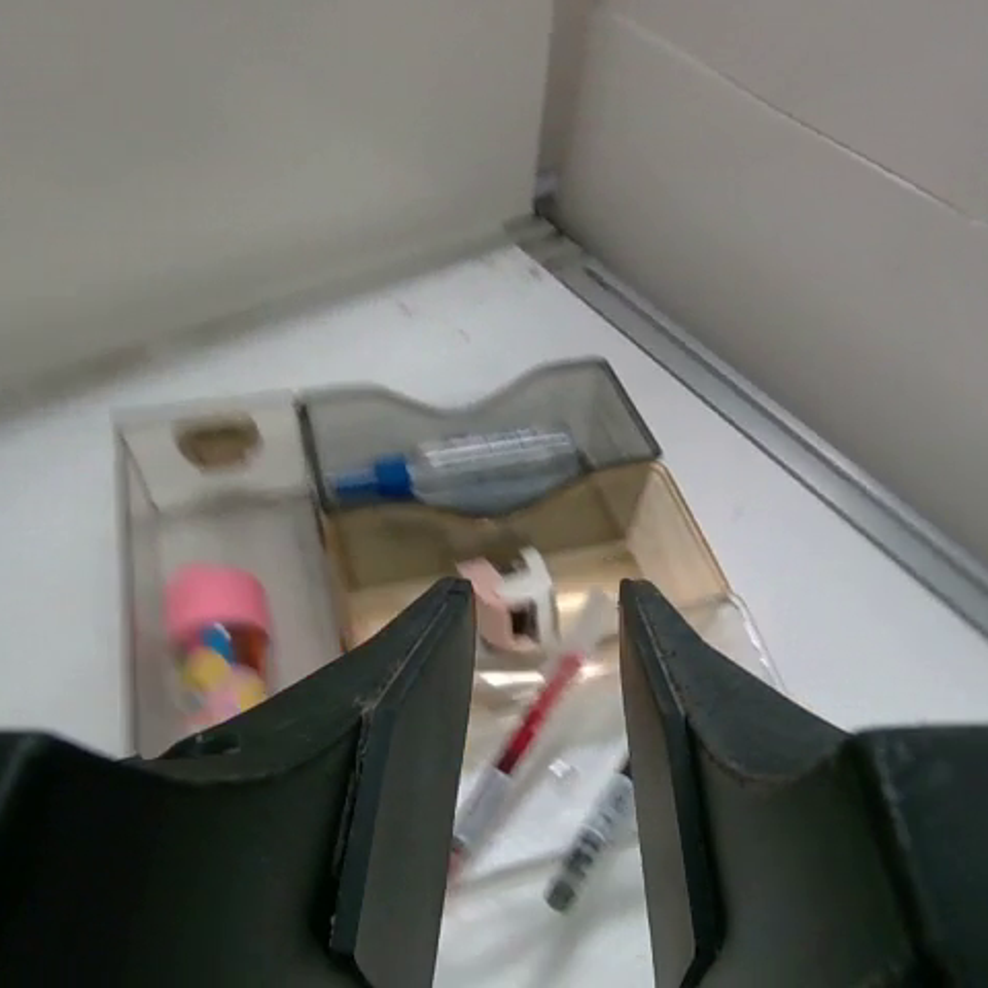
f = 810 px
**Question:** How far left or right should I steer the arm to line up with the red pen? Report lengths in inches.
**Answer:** Left by 1.2 inches

